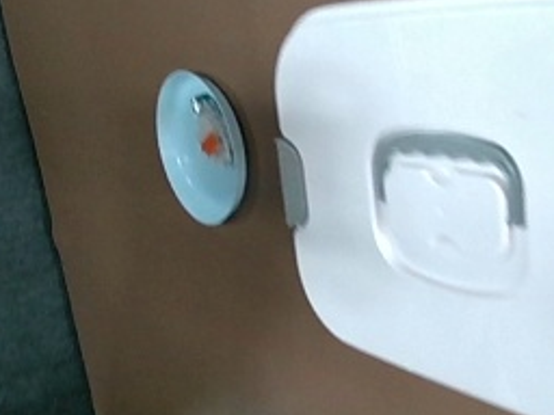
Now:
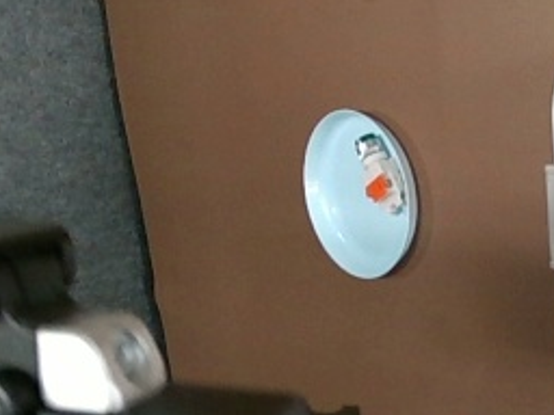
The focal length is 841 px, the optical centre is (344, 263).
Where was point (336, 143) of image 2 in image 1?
[181, 101]
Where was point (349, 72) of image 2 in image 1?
[188, 36]
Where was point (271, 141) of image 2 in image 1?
[134, 96]
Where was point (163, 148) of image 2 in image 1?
[49, 97]
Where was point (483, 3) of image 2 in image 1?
out of view
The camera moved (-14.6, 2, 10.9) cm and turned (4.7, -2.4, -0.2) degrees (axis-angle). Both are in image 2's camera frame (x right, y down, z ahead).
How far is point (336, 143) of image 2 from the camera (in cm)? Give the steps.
Match in image 1: (181, 101)
Lens distortion: small
Without the rotation = (181, 101) rotated by (-4.7, 2.4, 0.2) degrees = (219, 172)
Disparity in x = 219 - 336 = -117 px
Pixels from centre = 219 - 344 = -125 px
Depth = (focal length * move right - pixels from centre * move ahead) / disparity = (841 * (-14.6) - (-125) * 10.9) / (-117) = (-12278.6 - (-1362.5)) / (-117) = -10916.1 / (-117) = 93.3 cm
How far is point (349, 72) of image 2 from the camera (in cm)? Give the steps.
Match in image 1: (188, 36)
Lens distortion: small
Without the rotation = (188, 36) rotated by (-4.7, 2.4, 0.2) degrees = (227, 109)
Disparity in x = 227 - 349 = -122 px
Pixels from centre = 227 - 344 = -117 px
Depth = (focal length * move right - pixels from centre * move ahead) / disparity = (841 * (-14.6) - (-117) * 10.9) / (-122) = (-12278.6 - (-1275.3)) / (-122) = -11003.3 / (-122) = 90.2 cm
